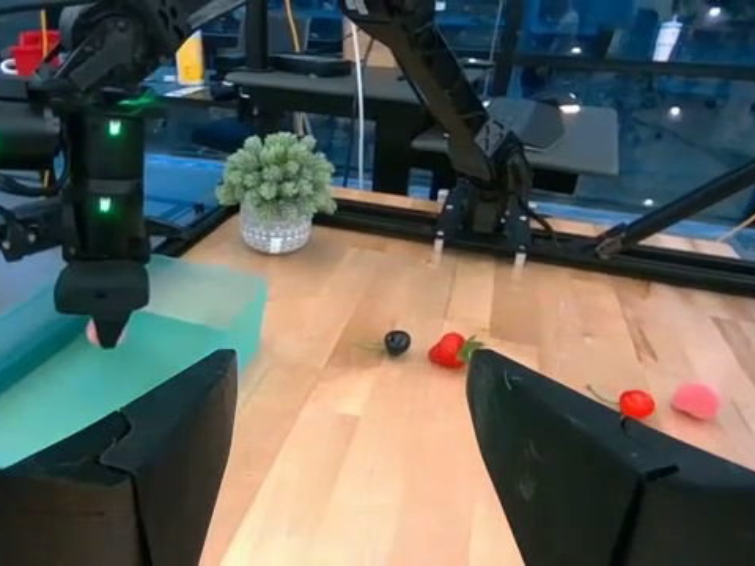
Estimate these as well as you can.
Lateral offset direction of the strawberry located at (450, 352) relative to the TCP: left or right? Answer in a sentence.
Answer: Relative to my fingers, the strawberry located at (450, 352) is on my right.
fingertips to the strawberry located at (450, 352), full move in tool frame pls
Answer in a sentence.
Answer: Using the gripper's own axes, the move from the fingertips to the strawberry located at (450, 352) is 118 mm to the right, 160 mm down and 323 mm forward.
